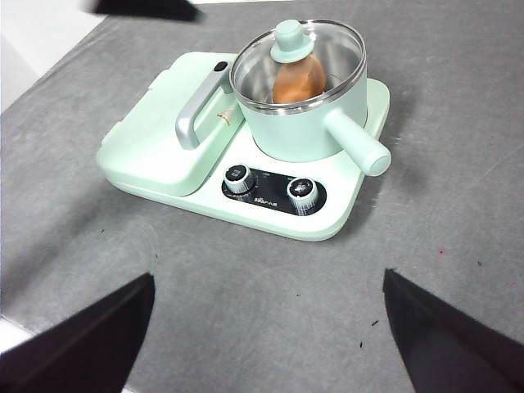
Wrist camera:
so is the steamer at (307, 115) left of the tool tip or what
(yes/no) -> no
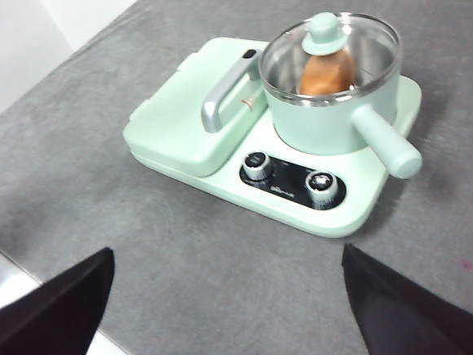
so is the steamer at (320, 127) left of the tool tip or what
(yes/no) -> no
